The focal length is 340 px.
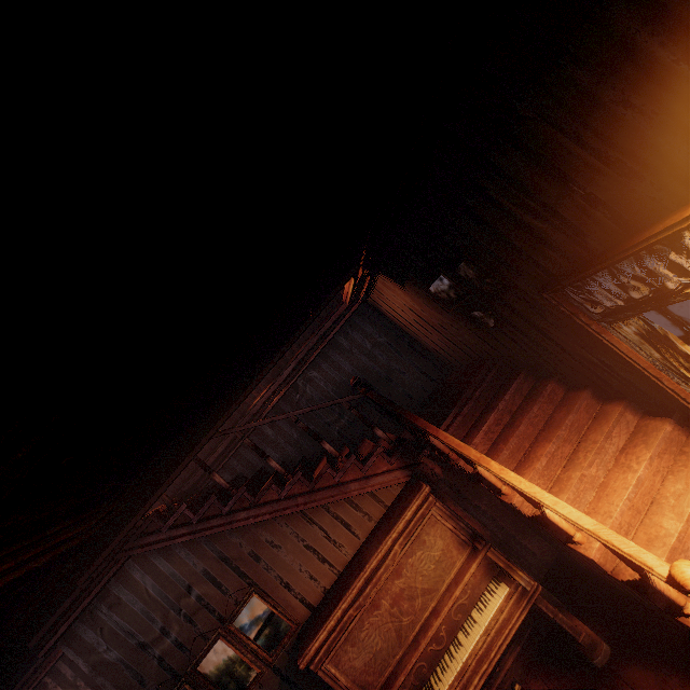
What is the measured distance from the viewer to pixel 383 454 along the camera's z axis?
401cm

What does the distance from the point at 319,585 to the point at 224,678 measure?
4.17ft

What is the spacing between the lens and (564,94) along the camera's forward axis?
5.18 ft

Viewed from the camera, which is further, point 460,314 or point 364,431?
point 364,431

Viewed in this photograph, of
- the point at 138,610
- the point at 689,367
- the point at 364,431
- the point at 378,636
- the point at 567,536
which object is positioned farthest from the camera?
the point at 364,431

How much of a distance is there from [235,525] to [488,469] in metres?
2.78

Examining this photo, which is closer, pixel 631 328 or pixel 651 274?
pixel 651 274

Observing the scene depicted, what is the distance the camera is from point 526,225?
90.9 inches

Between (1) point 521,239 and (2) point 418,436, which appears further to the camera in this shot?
(2) point 418,436

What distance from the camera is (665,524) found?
2.45 metres

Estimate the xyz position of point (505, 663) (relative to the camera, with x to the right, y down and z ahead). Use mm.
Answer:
(1531, 3046, 3299)

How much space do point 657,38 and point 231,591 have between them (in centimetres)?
513

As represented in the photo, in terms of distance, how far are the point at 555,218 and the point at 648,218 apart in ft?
1.50

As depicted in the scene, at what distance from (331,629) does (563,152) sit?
13.6 feet

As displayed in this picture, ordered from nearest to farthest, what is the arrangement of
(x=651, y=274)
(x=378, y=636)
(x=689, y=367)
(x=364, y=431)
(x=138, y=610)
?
(x=651, y=274) < (x=689, y=367) < (x=378, y=636) < (x=138, y=610) < (x=364, y=431)

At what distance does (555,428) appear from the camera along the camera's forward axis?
3279 millimetres

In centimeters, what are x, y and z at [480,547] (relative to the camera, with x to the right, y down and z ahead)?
(131, 195, 334)

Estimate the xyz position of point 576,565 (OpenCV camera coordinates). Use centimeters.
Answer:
(248, 236, 370)

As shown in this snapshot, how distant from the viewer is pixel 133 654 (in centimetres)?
360

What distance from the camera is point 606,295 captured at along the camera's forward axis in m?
2.25

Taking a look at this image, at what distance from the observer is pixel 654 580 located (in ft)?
6.97

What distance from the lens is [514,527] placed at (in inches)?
158

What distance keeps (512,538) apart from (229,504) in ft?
10.7
